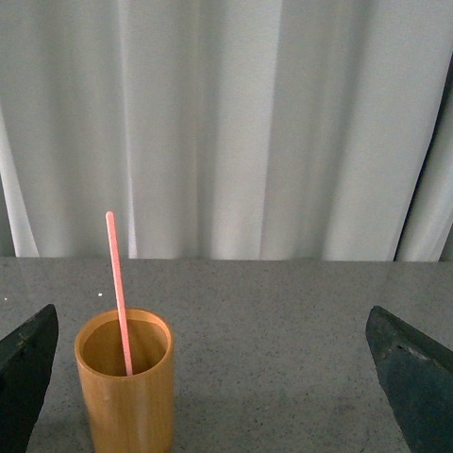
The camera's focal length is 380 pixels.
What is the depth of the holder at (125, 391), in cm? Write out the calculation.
True size: about 7.4 cm
Edges: (80, 380), (173, 380)
Apparent size = 173 - 80 = 93 px
Distance = focal length * true size / apparent size = 380 * 7.4 / 93 = 30.2 cm
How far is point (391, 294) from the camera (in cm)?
55.8
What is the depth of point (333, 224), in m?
0.62
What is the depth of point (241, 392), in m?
0.41
